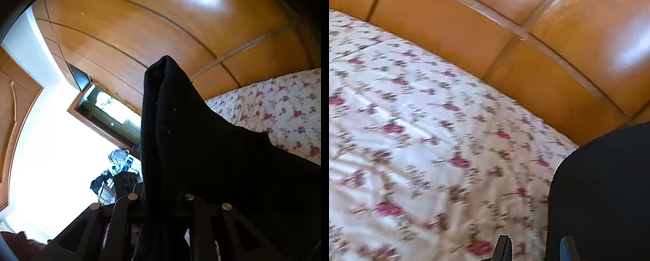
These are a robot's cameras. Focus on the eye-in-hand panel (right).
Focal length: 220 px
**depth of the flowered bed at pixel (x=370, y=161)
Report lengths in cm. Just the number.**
22.1

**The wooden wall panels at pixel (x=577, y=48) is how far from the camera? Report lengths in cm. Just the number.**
47.0

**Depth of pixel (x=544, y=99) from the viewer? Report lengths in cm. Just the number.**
54.9

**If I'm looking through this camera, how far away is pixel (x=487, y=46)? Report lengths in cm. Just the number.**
50.3

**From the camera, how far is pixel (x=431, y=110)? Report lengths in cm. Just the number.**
33.7

